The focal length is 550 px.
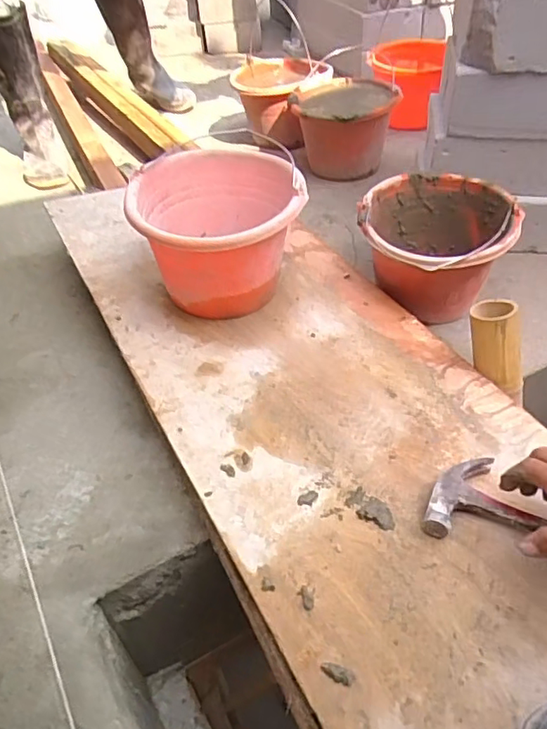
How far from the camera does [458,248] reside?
93.1 cm

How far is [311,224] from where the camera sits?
110.2cm

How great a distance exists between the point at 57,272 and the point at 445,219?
0.714 meters

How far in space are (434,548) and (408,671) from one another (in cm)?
11.3

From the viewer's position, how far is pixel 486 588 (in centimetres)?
49.8

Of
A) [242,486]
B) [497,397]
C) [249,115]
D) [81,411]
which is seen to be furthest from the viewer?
[249,115]

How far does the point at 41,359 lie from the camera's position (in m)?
0.856

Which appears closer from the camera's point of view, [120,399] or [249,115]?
[120,399]

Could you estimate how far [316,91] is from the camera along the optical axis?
4.148ft

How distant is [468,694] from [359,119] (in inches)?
40.25

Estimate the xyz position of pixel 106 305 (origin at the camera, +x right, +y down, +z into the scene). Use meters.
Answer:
(-0.238, -0.084, 0.788)

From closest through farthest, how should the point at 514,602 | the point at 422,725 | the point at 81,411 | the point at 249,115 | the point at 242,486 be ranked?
the point at 422,725
the point at 514,602
the point at 242,486
the point at 81,411
the point at 249,115

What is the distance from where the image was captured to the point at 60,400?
793 mm

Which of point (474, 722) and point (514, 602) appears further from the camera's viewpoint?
point (514, 602)

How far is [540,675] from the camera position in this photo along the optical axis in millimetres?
449

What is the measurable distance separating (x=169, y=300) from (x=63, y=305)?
27.0 cm

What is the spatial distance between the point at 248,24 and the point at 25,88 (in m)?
1.118

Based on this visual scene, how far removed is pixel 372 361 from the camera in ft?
2.316

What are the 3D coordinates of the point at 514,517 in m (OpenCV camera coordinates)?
(0.232, 0.147, 0.533)

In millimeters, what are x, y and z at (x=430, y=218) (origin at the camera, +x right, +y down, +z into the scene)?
(266, -249, 927)

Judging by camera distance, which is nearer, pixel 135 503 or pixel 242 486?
pixel 242 486

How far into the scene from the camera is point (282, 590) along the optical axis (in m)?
0.498

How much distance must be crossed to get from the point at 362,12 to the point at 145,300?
141.7cm
